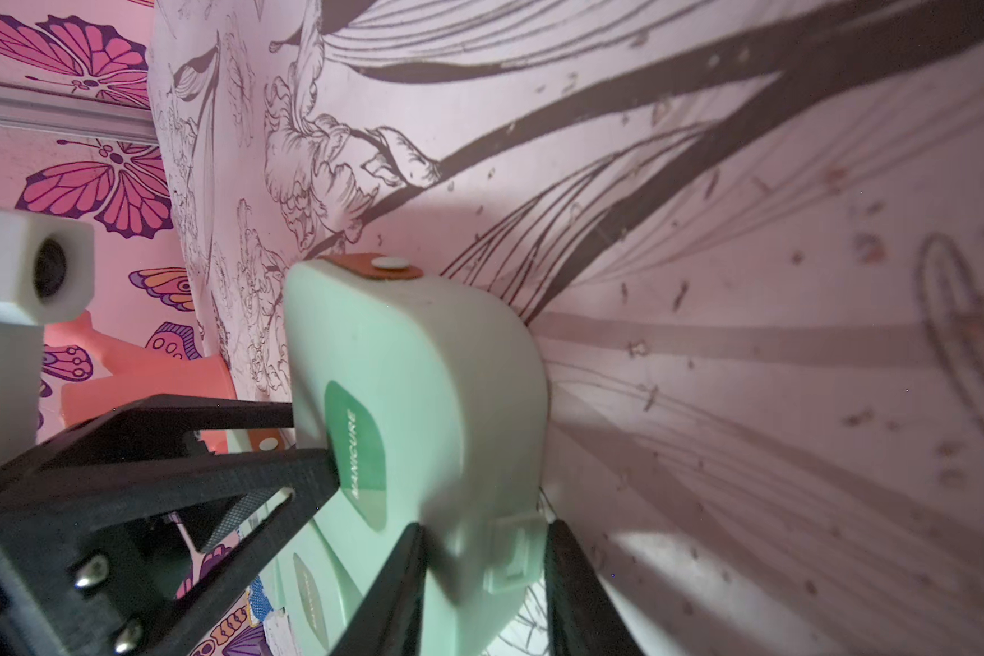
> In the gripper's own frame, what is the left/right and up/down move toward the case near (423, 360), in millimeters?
left: 15 mm; up: 45 mm
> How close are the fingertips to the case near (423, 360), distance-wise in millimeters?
48 mm
